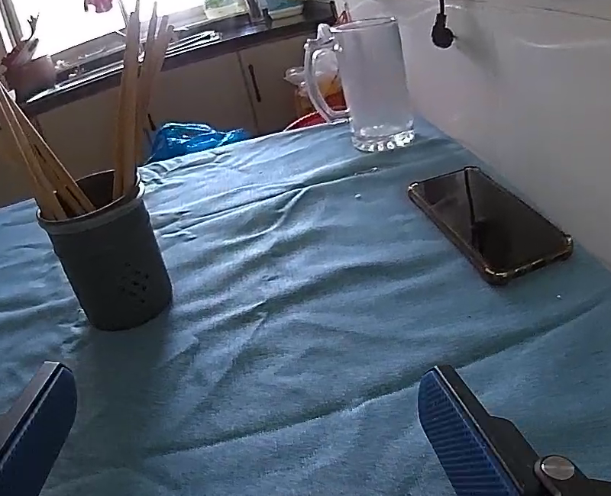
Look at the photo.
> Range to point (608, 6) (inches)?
around 13 inches
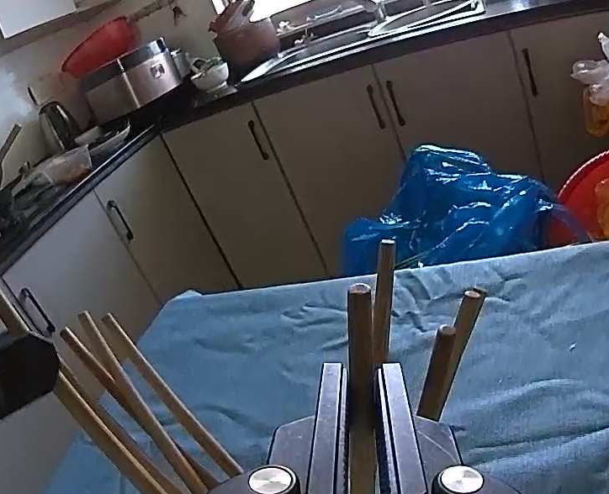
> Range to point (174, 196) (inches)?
around 64 inches
